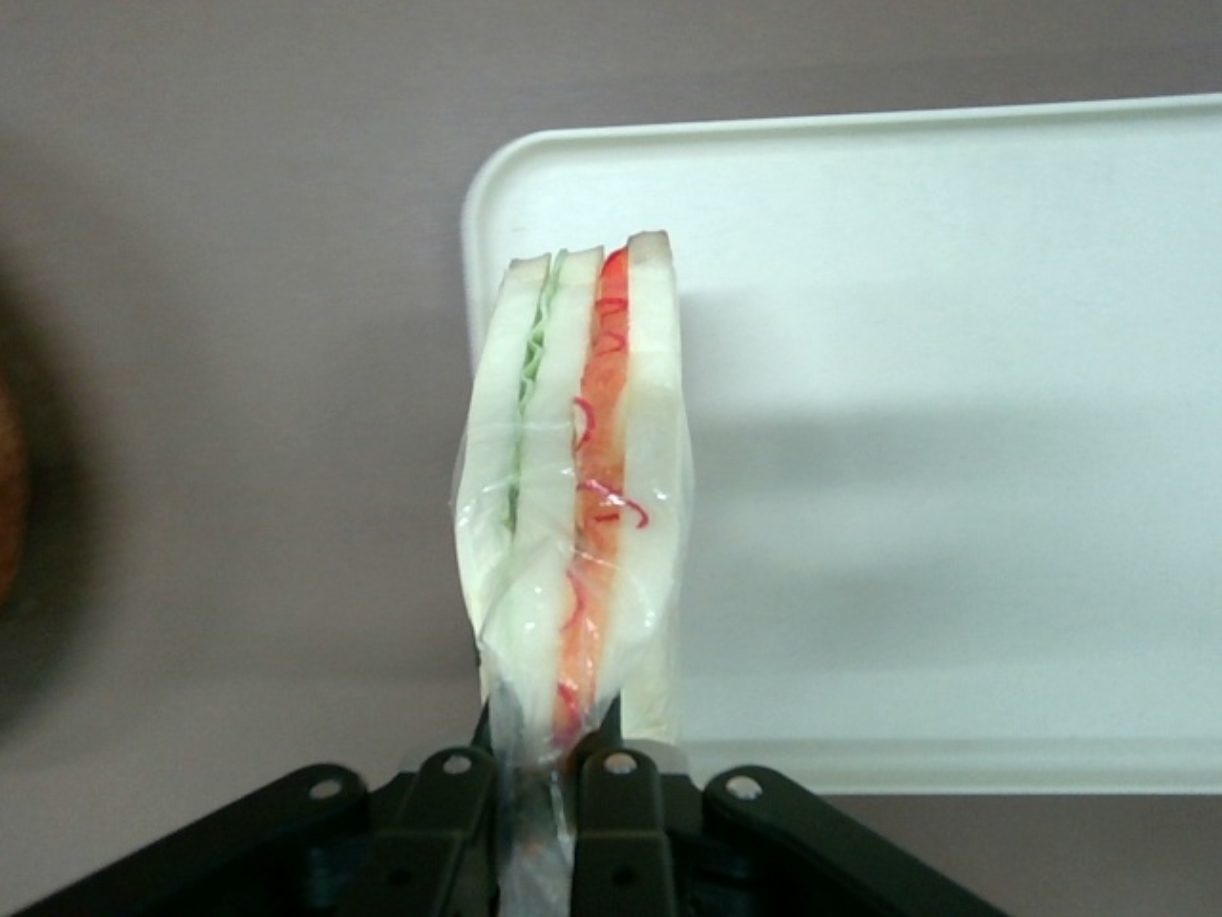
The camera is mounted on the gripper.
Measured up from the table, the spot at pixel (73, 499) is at zero centimetres.
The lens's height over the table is twenty-nine centimetres.
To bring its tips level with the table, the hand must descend fourteen centimetres.
